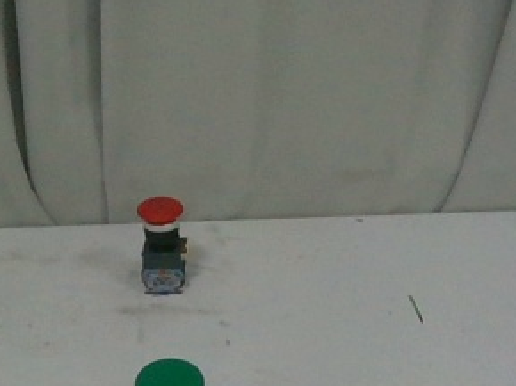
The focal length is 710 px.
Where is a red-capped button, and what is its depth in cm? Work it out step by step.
Pixel: (161, 209)
Endpoints: (137, 211), (182, 211)
Size in the image = 182 − 137 = 45 px
True size ≈ 3.6 cm
Depth = focal length × true size ÷ size in the image = 710 × 3.6 ÷ 45 = 56.8 cm
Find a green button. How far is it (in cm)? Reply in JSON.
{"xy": [169, 385], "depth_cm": 38.4}
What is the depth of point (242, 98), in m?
0.623
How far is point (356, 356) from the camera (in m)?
0.522
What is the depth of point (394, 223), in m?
0.694
